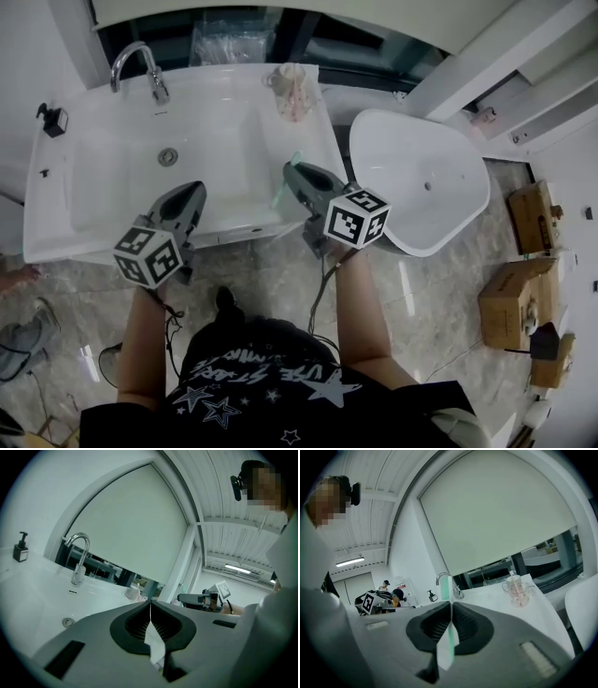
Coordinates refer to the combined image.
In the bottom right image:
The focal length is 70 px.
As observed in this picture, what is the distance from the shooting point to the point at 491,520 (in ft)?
1.602

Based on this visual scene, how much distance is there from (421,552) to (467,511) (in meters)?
0.739

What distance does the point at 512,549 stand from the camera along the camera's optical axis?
44.4 cm

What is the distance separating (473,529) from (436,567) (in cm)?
57.1

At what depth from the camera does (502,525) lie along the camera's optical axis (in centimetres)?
45.1

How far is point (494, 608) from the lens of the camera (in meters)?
0.293

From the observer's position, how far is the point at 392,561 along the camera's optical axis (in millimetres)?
2270

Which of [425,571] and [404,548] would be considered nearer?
[425,571]

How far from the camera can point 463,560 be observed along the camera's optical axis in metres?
0.741

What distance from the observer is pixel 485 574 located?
1.164m

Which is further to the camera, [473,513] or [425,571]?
[425,571]

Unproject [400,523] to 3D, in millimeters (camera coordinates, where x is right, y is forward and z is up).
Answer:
(-1133, 1244, 1016)

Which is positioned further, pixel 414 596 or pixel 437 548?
pixel 414 596

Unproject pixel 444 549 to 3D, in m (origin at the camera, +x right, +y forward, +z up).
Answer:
(-0.064, 0.863, 0.233)

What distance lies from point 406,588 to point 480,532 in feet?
5.336

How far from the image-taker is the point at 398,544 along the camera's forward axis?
1438 mm

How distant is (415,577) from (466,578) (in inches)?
35.04

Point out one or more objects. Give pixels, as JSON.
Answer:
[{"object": "green toothbrush", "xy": [445, 588]}]
